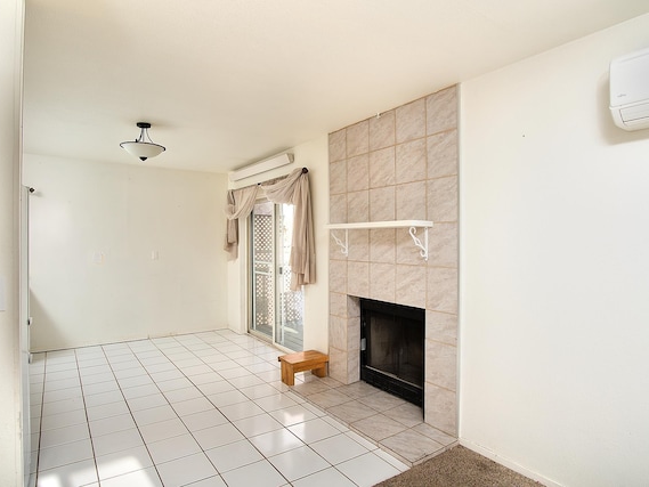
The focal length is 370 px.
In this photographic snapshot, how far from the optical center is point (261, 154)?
15.1 feet

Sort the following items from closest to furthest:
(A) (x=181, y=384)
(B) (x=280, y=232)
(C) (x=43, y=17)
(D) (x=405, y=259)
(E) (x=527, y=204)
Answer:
(C) (x=43, y=17) → (E) (x=527, y=204) → (D) (x=405, y=259) → (A) (x=181, y=384) → (B) (x=280, y=232)

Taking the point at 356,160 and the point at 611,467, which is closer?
the point at 611,467

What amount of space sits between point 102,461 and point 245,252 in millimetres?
3522

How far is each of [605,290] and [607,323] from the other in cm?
16

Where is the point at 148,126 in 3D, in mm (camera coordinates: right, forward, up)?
(-1605, 3363, 1073)

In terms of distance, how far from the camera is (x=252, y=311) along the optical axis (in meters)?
5.56

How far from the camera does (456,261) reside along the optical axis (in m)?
2.52

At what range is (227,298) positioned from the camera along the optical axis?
5.87 m

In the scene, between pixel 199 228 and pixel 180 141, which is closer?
pixel 180 141

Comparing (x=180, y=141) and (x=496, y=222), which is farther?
(x=180, y=141)

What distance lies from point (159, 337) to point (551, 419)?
4860mm

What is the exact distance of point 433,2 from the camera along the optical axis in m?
1.67

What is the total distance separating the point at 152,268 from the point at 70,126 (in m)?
2.37

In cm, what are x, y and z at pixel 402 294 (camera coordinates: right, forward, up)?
(61, 293, -40)

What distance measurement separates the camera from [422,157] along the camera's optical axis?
276 cm

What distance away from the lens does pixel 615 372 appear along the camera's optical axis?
183 cm

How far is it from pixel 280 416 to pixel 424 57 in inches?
107

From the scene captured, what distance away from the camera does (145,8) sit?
66.1 inches

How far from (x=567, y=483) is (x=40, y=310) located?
5451mm

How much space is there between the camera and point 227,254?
580 cm

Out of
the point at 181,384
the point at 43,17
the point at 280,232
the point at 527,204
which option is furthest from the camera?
the point at 280,232

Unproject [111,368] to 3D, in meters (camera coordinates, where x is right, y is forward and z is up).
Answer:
(-2.32, 4.00, -1.36)
